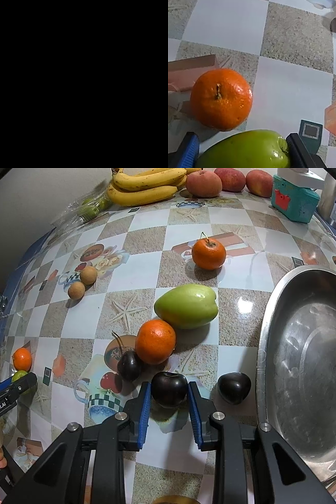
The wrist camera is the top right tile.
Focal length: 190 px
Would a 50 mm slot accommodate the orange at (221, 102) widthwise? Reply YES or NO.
YES.
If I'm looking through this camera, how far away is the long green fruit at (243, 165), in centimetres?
9.3 cm.
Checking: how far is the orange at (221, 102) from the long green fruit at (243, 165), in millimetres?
38 mm.
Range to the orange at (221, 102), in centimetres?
11.1 cm.
